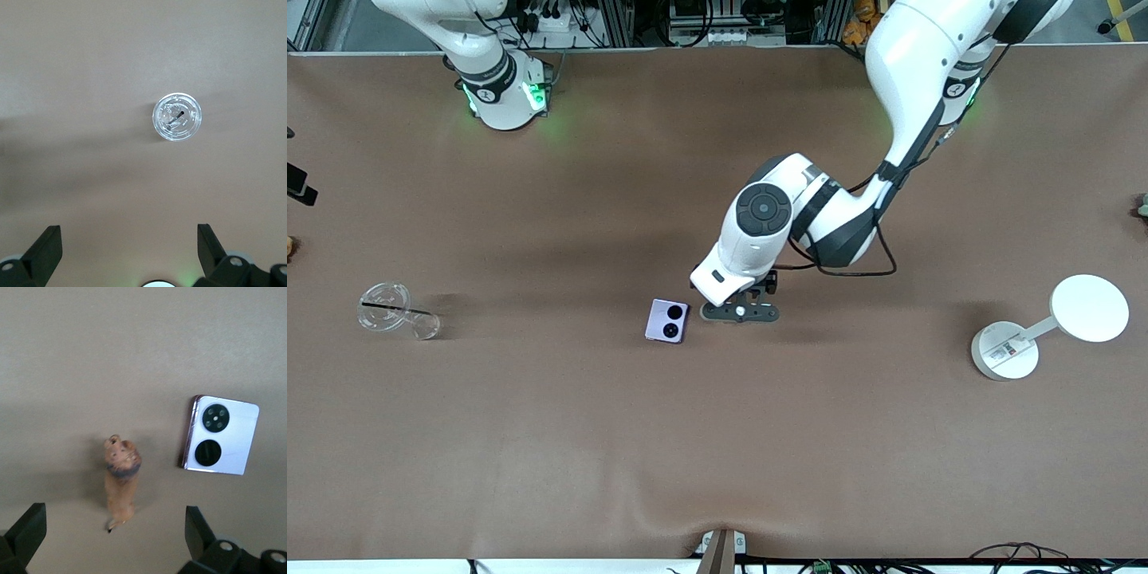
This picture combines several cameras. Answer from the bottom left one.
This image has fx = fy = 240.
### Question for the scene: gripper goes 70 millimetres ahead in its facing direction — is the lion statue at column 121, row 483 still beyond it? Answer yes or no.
no

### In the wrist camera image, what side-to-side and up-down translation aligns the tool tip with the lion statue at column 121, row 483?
2 millimetres to the right and 11 millimetres up

